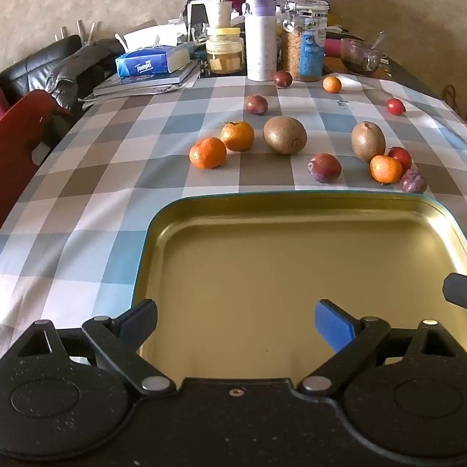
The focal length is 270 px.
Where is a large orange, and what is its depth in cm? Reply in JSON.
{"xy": [209, 153], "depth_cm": 30.4}
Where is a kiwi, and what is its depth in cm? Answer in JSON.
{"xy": [285, 134], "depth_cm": 30.7}
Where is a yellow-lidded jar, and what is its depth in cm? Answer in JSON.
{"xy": [226, 55], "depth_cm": 51.0}
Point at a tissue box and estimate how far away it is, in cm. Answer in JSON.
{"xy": [150, 60], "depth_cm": 51.4}
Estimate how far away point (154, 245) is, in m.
0.242
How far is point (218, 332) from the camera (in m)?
0.204
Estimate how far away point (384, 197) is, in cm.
24.7
